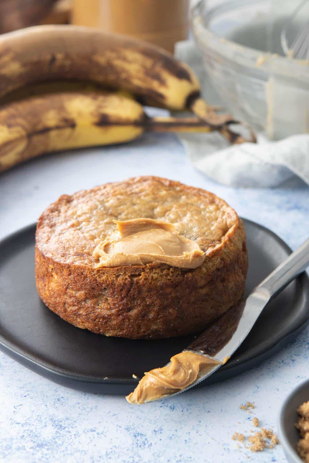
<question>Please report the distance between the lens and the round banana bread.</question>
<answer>That's 41.9 centimetres.</answer>
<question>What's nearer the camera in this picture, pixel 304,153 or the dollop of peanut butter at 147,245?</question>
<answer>I'd say the dollop of peanut butter at 147,245.</answer>
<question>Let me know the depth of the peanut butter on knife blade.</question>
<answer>Estimated at 39.0 centimetres.</answer>
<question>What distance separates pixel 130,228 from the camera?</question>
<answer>Depth: 43.1 centimetres.</answer>
